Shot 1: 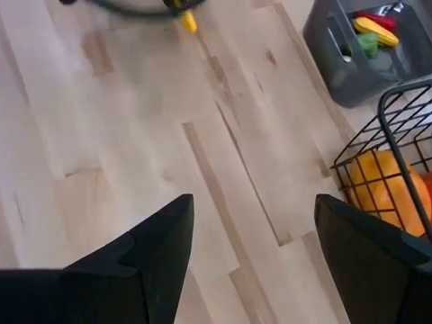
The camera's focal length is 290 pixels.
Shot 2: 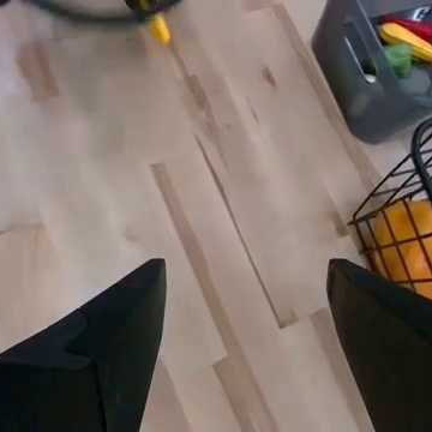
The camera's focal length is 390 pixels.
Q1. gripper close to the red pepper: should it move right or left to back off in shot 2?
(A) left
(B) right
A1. (A)

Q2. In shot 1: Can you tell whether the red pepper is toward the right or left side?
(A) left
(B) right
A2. (B)

